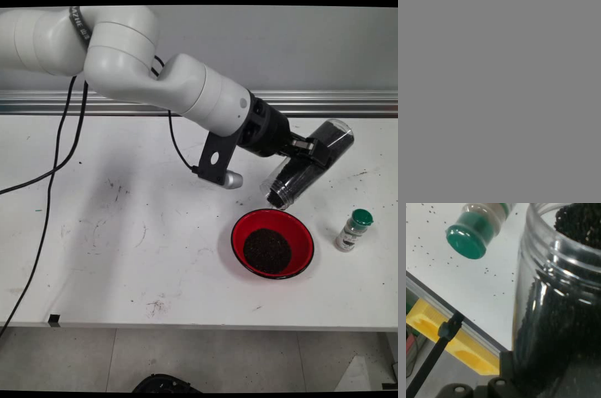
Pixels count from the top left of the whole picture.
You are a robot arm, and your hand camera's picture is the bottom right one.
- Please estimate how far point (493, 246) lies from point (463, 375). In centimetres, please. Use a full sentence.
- The direct distance between point (493, 246) and point (463, 375) works out to 126.2 cm.
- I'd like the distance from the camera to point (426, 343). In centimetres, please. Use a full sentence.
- Point (426, 343) sits 244.6 cm from the camera.
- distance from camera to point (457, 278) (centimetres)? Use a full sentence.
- From where the picture was taken, point (457, 278) is about 58.1 cm away.
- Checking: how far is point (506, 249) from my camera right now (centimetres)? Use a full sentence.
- The distance from the camera to point (506, 249) is 45.0 cm.
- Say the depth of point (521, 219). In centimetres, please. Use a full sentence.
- The camera is separated from point (521, 219) by 39.0 cm.
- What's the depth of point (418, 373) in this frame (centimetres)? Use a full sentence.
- Seen from the camera, point (418, 373) lies at a depth of 69.4 cm.
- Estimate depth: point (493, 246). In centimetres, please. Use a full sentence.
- In camera coordinates, point (493, 246) has a depth of 45.9 cm.
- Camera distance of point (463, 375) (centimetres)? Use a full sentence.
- From where the picture was taken, point (463, 375) is about 163.3 cm away.
